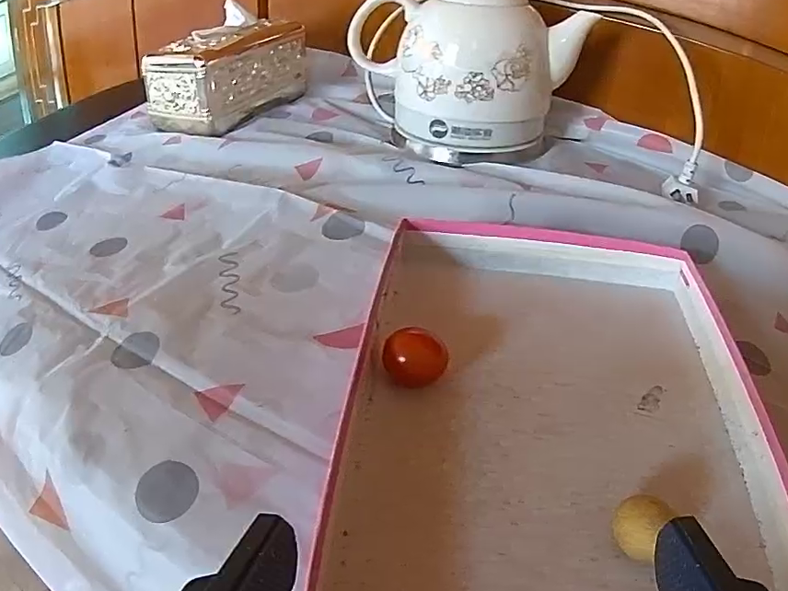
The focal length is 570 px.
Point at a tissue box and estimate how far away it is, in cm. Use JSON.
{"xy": [224, 75], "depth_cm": 49.1}
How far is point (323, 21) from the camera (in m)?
0.648
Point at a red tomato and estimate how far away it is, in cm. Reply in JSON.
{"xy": [415, 358], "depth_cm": 26.2}
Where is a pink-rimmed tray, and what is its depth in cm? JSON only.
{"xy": [737, 377], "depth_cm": 27.0}
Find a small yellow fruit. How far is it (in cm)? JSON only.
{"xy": [641, 524], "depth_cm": 20.3}
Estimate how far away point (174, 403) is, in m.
0.251
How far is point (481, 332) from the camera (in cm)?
31.0
